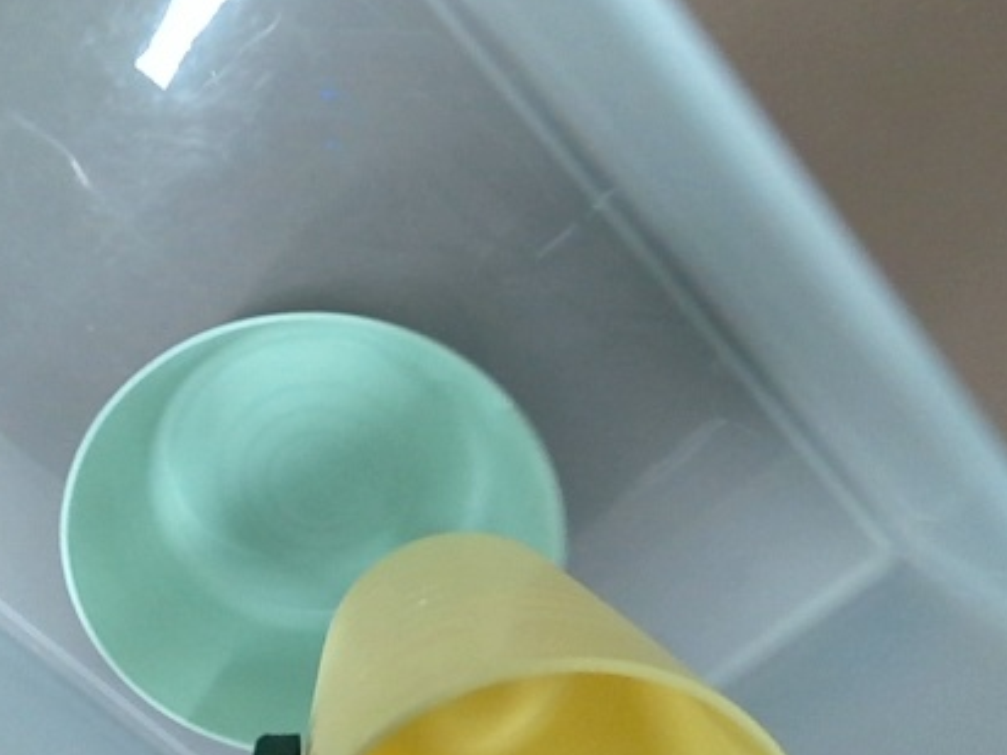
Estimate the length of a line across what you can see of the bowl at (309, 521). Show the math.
Real size ≈ 11.9 cm
Edge pixels: (92, 635), (486, 376)
Size in the image = √((486 − 92)² + (635 − 376)²) = 472 px
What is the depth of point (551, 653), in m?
0.132
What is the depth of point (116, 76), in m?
0.229
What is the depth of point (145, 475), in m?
0.259
